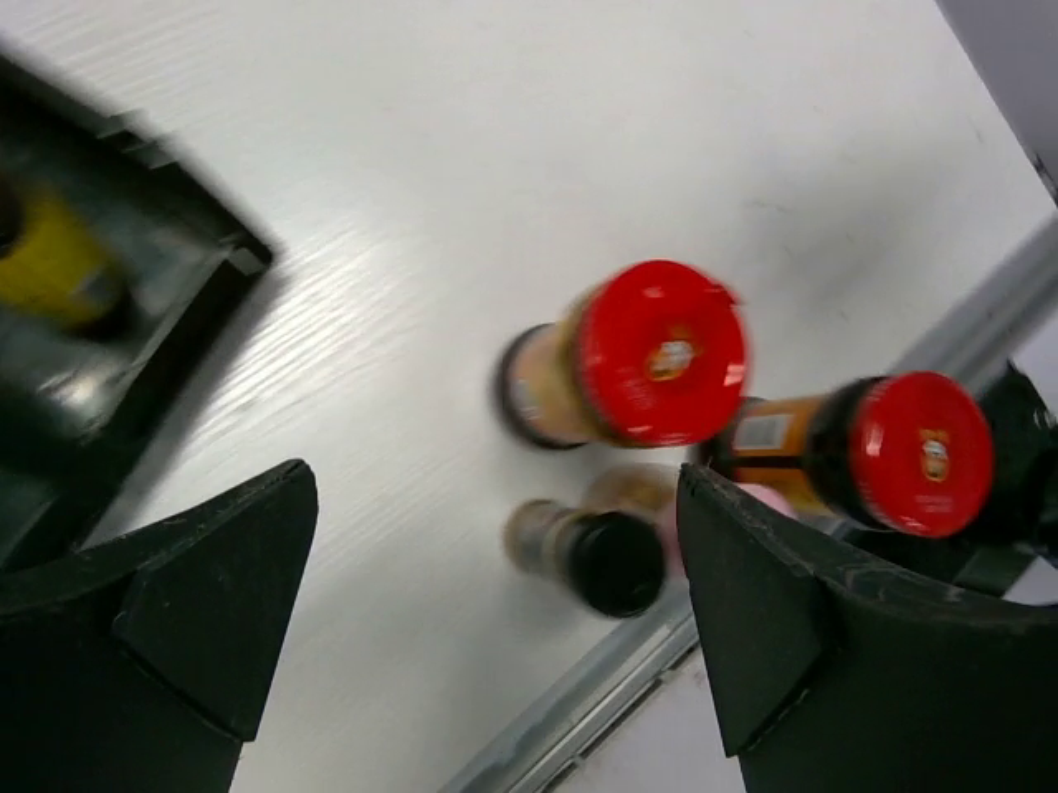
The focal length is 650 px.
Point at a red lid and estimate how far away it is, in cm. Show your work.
Location: (919, 441)
Edge pixels: (921, 372), (921, 536)
Size in pixels = 536 - 372 = 164 px
Physical size ≈ 6.3 cm
Depth = focal length * physical size / size in pixels = 650 * 6.3 / 164 = 25.0 cm
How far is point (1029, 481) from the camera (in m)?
0.354
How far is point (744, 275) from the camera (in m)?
0.390
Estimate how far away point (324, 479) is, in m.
0.313
